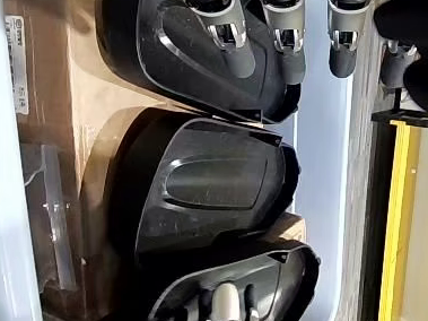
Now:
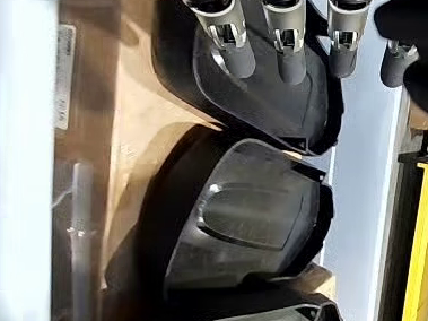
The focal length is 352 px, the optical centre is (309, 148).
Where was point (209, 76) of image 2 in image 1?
[157, 58]
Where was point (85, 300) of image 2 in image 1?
[67, 262]
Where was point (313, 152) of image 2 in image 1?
[272, 120]
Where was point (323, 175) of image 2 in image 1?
[279, 139]
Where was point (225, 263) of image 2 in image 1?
[195, 227]
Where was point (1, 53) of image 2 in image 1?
out of view
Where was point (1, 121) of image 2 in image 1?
out of view
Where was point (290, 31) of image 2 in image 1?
on the gripper
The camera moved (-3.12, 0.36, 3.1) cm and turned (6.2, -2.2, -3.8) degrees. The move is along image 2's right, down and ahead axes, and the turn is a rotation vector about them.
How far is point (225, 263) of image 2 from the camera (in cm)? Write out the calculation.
Match in image 1: (195, 227)
Lens distortion: small
With the camera's turn undone = (195, 227) rotated by (-6.2, 2.2, 3.8) degrees = (200, 259)
Parallax in x = 200 - 225 = -25 px
Pixels from centre = 200 - 309 = -109 px
Depth = (focal length · move right - pixels from centre · move ahead) / parallax = (352 · (-3.12) - (-109) · 3.1) / (-25) = (-1098.24 - (-337.9)) / (-25) = -760.34 / (-25) = 30.4 cm
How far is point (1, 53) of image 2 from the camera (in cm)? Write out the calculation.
Match in image 1: out of view, so can't triangulate
Estimated depth ≈ 12.8 cm
